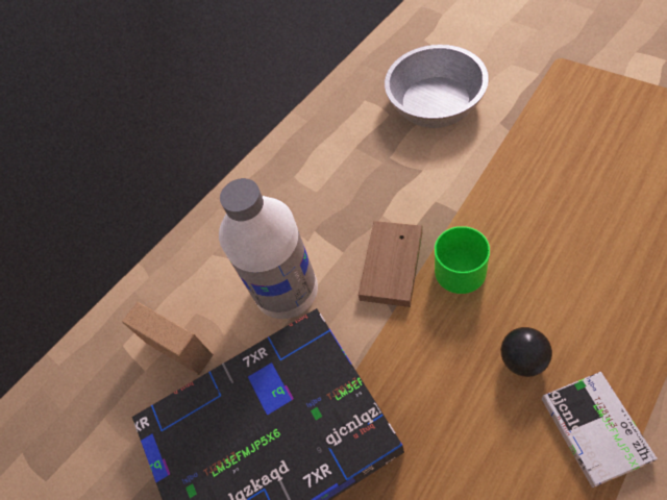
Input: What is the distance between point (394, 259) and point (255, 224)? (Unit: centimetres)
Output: 15.8
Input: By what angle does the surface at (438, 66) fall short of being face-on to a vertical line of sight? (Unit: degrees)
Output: 61
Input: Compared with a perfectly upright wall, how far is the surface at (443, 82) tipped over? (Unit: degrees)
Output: 88
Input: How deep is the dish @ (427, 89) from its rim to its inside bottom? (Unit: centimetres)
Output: 3.0
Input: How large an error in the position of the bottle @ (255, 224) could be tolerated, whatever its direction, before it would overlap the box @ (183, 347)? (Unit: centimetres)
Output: 5.9
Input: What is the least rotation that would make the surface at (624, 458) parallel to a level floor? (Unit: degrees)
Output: 0
